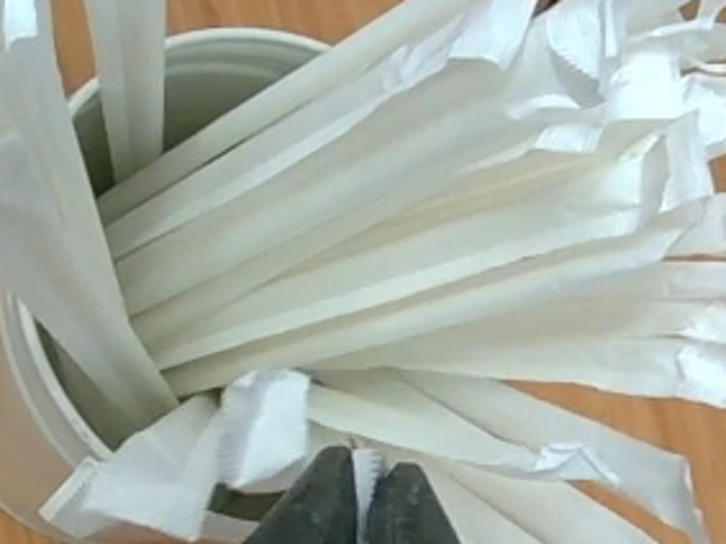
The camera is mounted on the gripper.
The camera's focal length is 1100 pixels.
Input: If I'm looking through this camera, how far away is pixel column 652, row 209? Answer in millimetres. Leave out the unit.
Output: 171
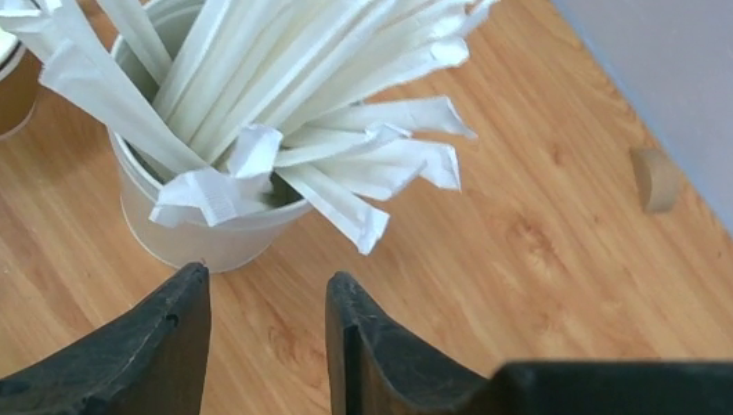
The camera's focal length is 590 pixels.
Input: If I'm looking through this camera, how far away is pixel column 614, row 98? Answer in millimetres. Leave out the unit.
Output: 509
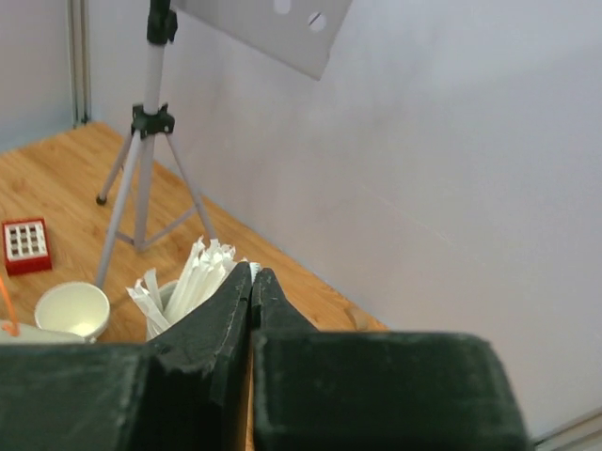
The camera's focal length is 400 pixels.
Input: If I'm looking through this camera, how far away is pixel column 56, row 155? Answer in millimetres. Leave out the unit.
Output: 828
